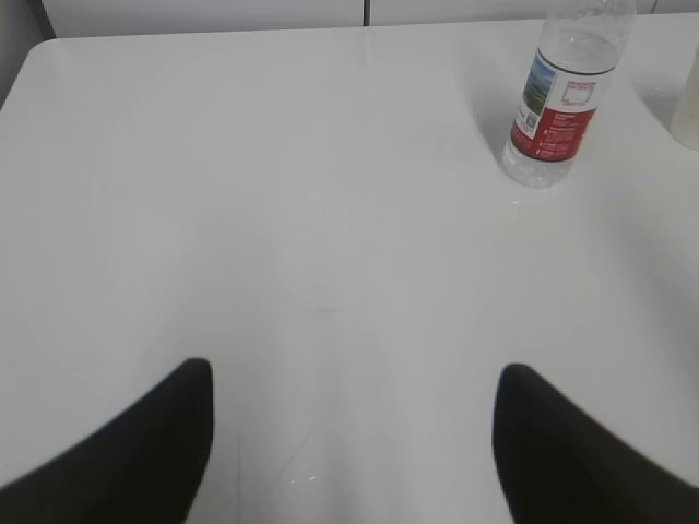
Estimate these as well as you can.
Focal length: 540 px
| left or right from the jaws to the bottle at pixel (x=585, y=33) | right |
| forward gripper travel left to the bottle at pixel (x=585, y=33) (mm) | 309 |
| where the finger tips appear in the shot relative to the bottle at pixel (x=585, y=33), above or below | below |
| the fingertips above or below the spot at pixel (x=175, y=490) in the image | above |
